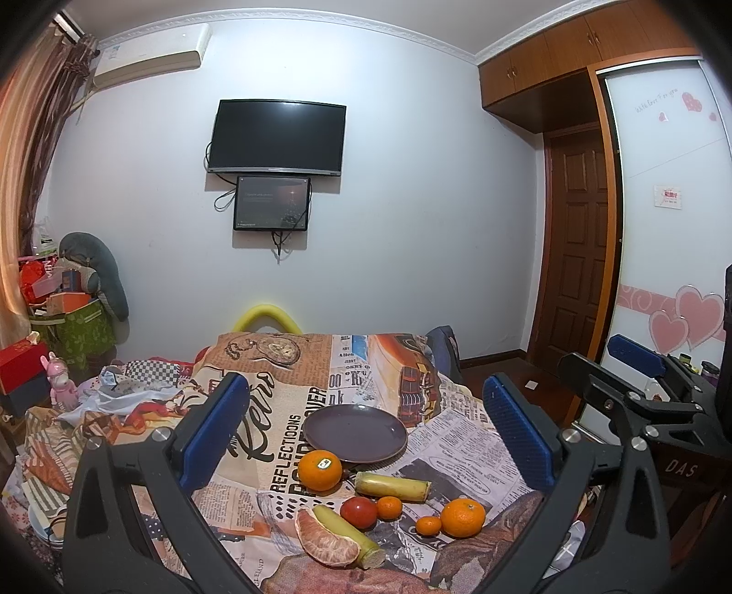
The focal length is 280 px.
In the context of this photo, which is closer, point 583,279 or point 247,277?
point 247,277

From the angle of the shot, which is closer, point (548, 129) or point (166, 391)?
point (166, 391)

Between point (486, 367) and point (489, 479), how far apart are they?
1903mm

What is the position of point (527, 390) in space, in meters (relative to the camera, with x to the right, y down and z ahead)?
(1.149, 0.688, 1.698)

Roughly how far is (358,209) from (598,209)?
5.654 feet

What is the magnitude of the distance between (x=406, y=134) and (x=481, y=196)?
70.3cm

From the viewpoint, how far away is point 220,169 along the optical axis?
47.64 inches

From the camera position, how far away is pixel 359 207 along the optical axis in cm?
156.1

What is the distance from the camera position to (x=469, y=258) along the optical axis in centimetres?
187.1

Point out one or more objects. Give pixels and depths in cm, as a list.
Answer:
- small mandarin [389, 507]: 29.1 cm
- large orange [462, 517]: 26.0 cm
- tiny mandarin [429, 525]: 26.4 cm

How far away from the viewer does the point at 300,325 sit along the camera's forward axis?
159.0 cm

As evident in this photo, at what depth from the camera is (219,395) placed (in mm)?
90

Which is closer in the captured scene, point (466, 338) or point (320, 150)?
point (320, 150)

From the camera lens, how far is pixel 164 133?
109.6cm

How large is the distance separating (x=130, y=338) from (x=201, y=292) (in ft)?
1.986

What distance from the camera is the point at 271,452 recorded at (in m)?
0.409

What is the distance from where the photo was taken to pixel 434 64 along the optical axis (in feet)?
4.877

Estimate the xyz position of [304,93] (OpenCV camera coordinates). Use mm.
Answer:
(-364, -1172, 1310)
